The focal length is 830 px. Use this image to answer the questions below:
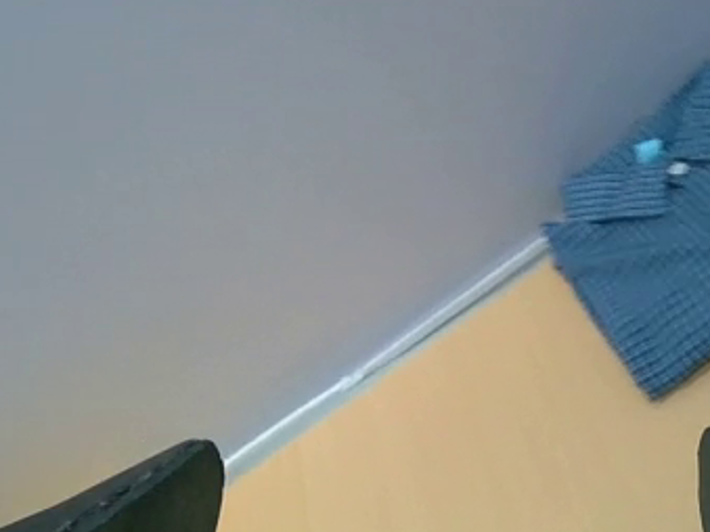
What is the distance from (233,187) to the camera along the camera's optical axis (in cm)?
68.6

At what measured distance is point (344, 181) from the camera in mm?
691

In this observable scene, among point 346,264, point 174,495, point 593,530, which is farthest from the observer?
point 346,264

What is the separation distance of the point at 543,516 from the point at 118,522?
1.723 feet

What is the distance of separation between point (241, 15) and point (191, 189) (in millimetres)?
146

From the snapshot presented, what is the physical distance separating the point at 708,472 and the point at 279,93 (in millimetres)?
537

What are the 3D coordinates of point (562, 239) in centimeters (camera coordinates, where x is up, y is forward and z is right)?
(2.2, 67.5, 16.5)

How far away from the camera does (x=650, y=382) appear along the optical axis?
0.562 meters

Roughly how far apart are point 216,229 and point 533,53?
283 millimetres

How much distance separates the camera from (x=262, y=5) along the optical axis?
59.5cm

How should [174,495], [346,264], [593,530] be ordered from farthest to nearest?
[346,264] > [593,530] > [174,495]

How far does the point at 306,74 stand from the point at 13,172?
0.223m

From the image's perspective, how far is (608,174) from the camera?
66.5 centimetres

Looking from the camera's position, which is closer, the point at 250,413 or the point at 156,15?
the point at 156,15

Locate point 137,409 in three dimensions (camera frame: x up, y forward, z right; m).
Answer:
(-0.138, 0.836, -0.206)

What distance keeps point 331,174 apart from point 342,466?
264 mm

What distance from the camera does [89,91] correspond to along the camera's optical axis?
0.623m

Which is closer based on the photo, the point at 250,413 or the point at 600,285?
the point at 600,285

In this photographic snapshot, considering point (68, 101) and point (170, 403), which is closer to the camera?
point (68, 101)

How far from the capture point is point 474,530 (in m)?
0.626

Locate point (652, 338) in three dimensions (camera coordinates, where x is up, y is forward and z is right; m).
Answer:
(-0.049, 0.569, 0.205)

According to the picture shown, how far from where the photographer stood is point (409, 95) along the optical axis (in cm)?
64.8

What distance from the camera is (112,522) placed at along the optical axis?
0.112 m
